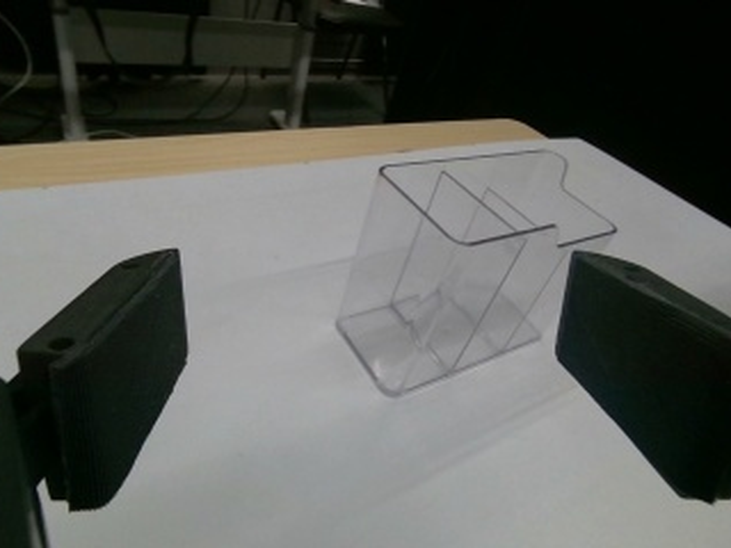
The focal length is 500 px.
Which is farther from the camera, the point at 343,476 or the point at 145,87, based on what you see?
the point at 145,87

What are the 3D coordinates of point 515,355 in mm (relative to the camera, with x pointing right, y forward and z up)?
(90, 305, -49)

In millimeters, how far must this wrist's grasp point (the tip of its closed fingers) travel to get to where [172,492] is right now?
140

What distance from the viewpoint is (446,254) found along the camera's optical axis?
20.5 centimetres

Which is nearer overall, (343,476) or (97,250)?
(343,476)

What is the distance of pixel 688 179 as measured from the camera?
0.824 metres

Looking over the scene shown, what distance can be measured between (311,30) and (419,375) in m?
1.601

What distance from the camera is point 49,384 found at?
0.211 feet

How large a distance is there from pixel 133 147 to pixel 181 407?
28.3 centimetres

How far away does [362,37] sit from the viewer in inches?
88.76

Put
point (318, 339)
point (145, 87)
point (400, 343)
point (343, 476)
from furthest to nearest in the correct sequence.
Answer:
point (145, 87)
point (318, 339)
point (400, 343)
point (343, 476)

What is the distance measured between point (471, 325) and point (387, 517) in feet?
0.317

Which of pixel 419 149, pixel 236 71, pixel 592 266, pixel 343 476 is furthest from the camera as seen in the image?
pixel 236 71

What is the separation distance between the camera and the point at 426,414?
0.255 m

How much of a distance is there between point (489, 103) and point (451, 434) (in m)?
1.136

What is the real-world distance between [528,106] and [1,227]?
1082 millimetres

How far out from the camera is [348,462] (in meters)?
0.224

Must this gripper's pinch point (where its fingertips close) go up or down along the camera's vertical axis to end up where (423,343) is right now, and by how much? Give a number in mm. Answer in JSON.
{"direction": "down", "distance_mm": 26}

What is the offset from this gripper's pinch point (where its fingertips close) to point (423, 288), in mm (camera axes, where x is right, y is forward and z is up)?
(22, 109, 1)

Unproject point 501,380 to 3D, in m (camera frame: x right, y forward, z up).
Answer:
(0.077, 0.285, -0.060)

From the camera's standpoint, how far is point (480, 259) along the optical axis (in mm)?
208

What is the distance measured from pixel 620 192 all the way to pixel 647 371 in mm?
512

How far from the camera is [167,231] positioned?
31.4 centimetres

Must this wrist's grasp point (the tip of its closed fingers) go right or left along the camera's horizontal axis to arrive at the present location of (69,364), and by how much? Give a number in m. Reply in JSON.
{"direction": "left", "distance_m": 0.043}

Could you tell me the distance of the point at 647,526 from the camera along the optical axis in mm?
237

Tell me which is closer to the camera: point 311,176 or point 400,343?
point 400,343

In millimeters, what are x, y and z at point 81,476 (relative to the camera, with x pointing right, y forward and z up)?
(-41, 68, -29)
